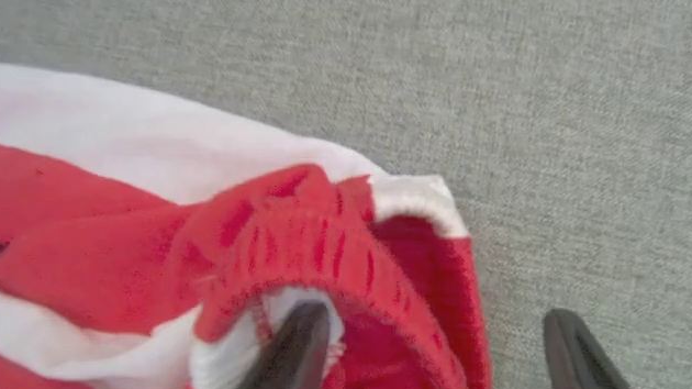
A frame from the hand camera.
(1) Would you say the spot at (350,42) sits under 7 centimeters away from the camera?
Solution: No
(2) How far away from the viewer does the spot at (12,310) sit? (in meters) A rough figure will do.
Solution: Depth: 0.13 meters.
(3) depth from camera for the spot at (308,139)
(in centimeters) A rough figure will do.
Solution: 13 centimeters from the camera.
